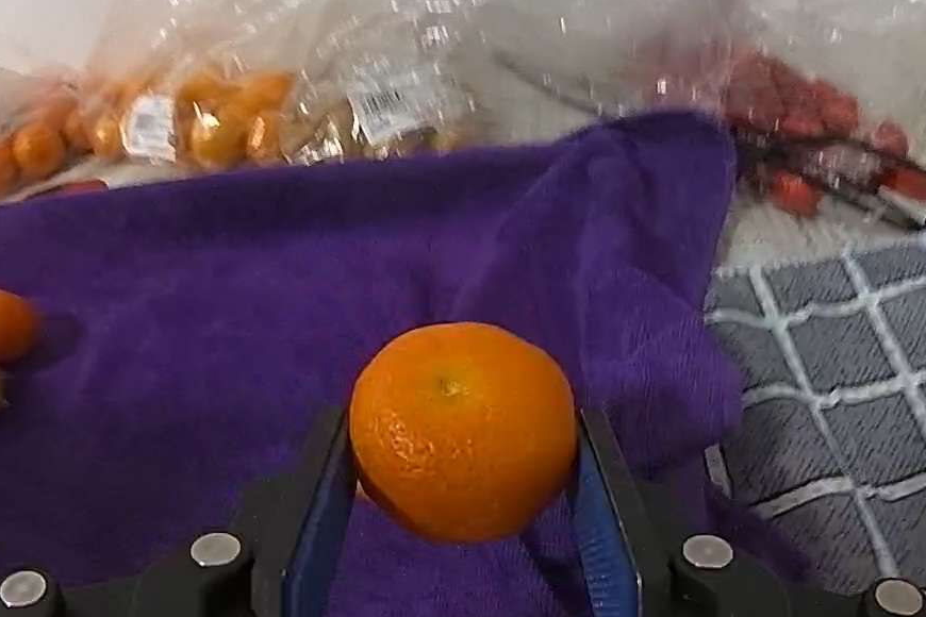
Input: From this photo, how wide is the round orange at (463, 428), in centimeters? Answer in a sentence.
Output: Width-wise, the round orange at (463, 428) comes in at 3.8 cm.
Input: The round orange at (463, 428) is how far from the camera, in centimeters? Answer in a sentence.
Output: The round orange at (463, 428) sits 10.1 cm from the camera.
